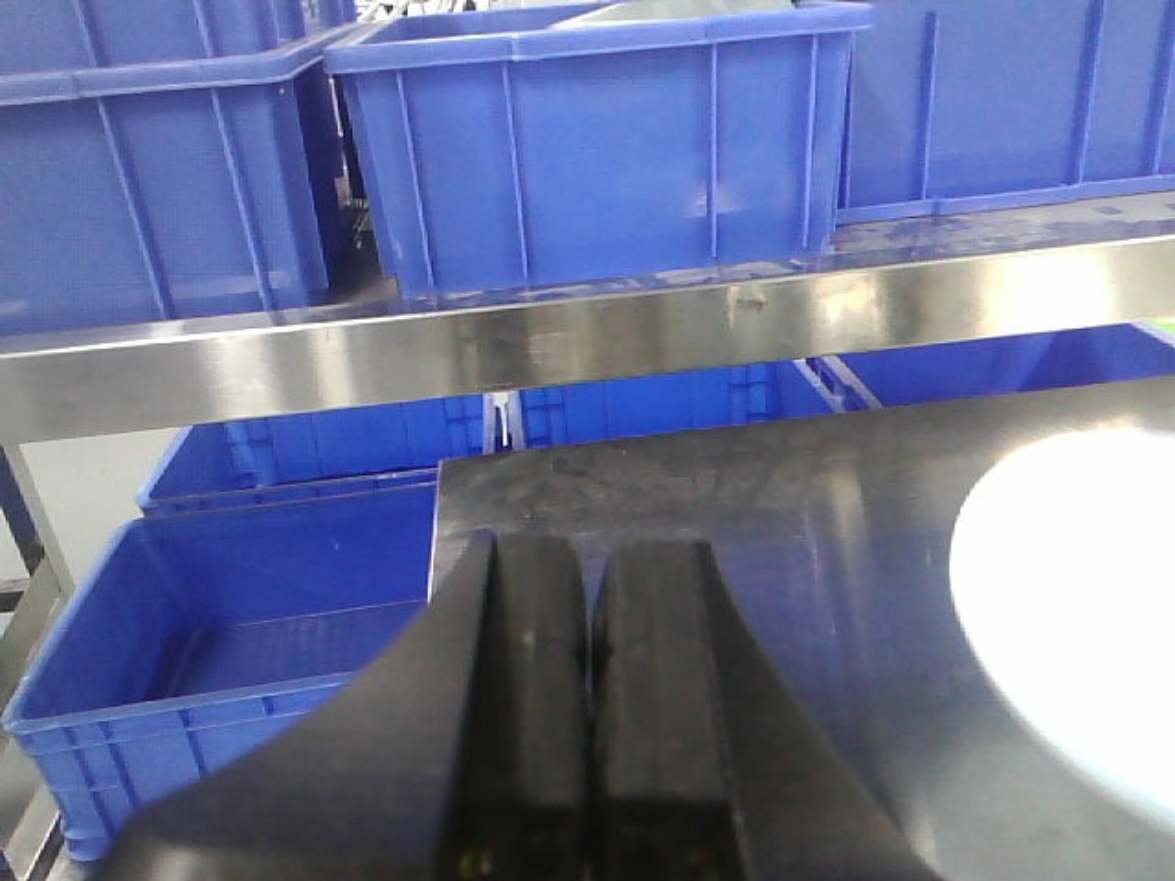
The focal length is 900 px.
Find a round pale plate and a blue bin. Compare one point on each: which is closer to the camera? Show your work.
Round pale plate: at (1062, 546), depth ≈ 37.8 cm
Blue bin: at (533, 155), depth ≈ 59.9 cm
Compare the depths: 37.8 < 59.9
Closer: round pale plate
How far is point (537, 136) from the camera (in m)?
0.595
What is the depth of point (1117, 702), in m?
0.310
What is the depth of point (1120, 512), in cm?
38.3
